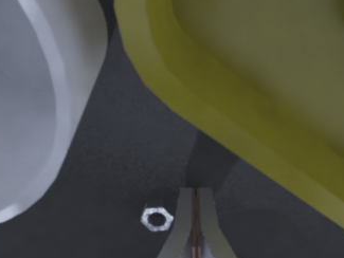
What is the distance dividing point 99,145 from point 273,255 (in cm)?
12.5

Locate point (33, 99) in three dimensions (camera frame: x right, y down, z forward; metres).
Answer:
(-0.060, -0.012, 0.139)

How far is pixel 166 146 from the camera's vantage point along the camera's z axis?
159 millimetres

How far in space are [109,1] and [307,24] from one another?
0.082 metres

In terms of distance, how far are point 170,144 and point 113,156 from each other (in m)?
0.031

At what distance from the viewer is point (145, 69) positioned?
0.239 ft

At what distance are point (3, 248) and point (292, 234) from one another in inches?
7.10

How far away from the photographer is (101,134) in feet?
0.522

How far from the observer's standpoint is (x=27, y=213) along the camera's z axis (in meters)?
0.185

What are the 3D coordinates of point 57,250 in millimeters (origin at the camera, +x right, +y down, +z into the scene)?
(-72, 77, 197)

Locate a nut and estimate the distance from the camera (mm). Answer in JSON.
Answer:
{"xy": [155, 220], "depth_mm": 176}

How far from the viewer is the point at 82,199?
178mm

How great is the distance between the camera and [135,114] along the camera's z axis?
0.153 metres

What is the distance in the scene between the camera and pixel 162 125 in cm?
15.4

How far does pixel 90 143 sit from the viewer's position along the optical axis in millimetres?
162
